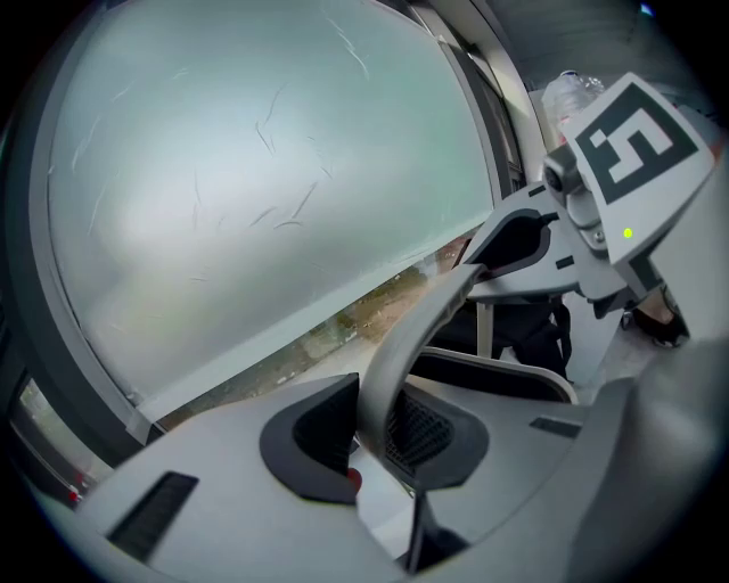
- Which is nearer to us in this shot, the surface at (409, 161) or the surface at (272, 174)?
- the surface at (272, 174)
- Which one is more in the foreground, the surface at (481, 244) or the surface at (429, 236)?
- the surface at (481, 244)
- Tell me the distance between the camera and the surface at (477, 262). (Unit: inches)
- 5.6 inches
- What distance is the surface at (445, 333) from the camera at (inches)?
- 12.9 inches
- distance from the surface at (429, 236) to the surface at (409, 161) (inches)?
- 9.2 inches
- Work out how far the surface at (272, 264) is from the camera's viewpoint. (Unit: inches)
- 10.9 inches
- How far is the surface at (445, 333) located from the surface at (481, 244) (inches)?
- 9.4 inches
